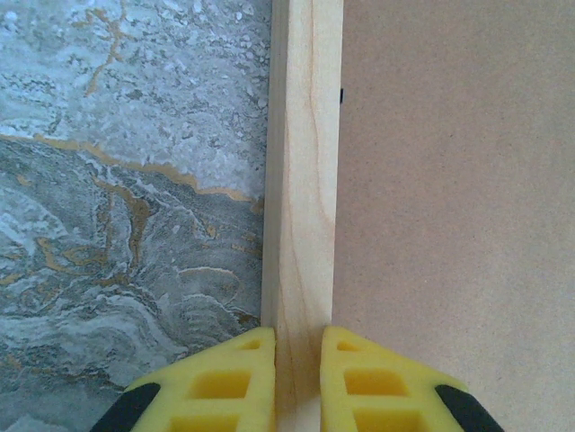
The depth of the spot at column 344, row 144 is 104 mm.
The estimated distance from the spot at column 301, row 22 to the spot at column 239, row 271 is 66 mm.
The spot at column 239, row 271 has a depth from the camera of 98 mm.
The picture puts the spot at column 62, row 205 at a depth of 81 mm.
The camera depth at the spot at column 301, row 22 is 85 mm.
Of the spot at column 166, row 375 and the spot at column 410, row 289, the camera is closer to the spot at column 166, row 375.
The spot at column 49, row 353 is at a depth of 81 mm.
The distance separating the spot at column 344, row 144 and the spot at column 49, row 353 is roughly 92 mm.
